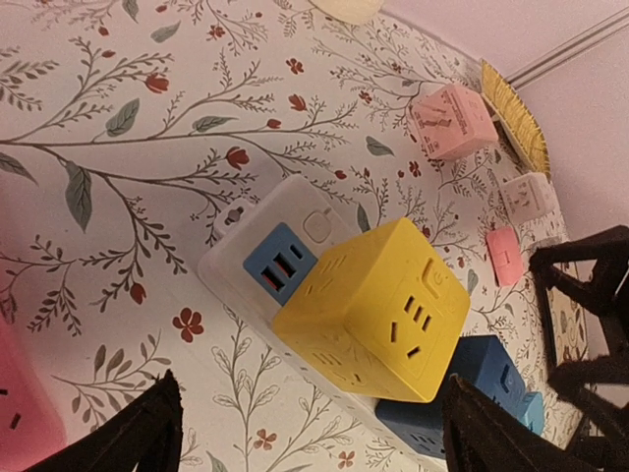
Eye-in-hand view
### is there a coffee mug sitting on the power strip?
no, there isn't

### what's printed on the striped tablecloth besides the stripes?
the tablecloth isn't striped, it has a floral pattern with vines, leaves and red flowers.

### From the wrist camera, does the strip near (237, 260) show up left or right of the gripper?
left

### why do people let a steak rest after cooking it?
resting helps the meat hold on to its juices when you cut it.

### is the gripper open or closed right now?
the gripper is open.

